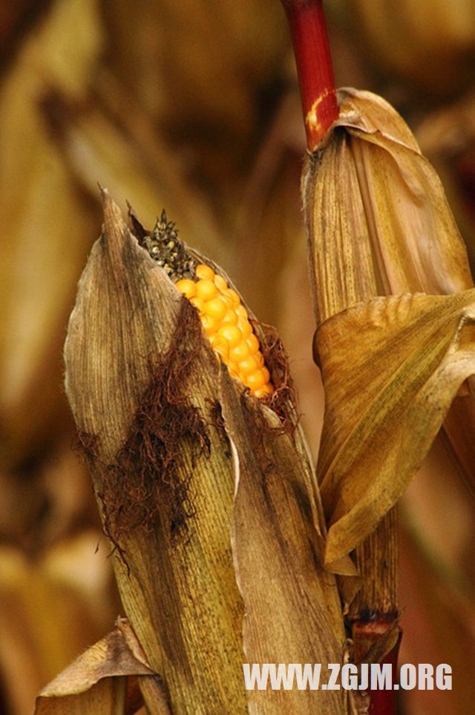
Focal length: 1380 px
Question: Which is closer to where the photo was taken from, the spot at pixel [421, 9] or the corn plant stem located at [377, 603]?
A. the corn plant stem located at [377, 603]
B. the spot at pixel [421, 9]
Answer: A

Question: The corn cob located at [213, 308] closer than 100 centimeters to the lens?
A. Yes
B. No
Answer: A

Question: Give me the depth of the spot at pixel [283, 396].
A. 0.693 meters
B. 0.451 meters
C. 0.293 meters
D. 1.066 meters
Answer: B

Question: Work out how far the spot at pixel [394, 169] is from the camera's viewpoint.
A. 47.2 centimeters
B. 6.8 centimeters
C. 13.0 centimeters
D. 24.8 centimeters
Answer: A

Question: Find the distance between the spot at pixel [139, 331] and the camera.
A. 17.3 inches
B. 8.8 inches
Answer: A

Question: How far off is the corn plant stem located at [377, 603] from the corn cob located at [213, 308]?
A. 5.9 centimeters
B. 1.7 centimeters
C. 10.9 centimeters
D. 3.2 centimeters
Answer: C

